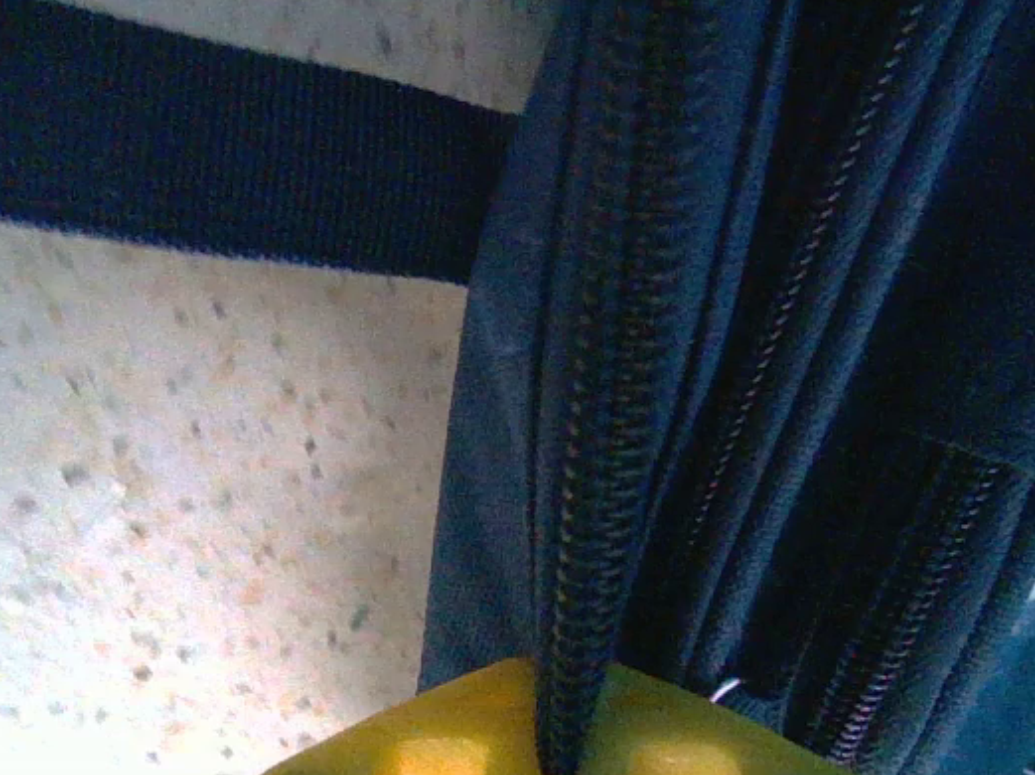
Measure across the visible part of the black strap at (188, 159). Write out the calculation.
Real span: about 2.7 cm
Edge pixels: (169, 246), (215, 44)
Apparent span = sqrt((215 - 169)^2 + (246 - 44)^2) = 207 px
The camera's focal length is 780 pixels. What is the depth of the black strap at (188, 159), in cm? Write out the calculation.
Distance = focal length * real span / apparent span = 780 * 2.7 / 207 = 10.2 cm
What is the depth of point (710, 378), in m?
0.084
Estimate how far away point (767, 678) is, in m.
0.102
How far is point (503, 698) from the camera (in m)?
0.079
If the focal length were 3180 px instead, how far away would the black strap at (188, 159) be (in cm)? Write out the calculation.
Distance = focal length * real span / apparent span = 3180 * 2.7 / 207 = 41.5 cm
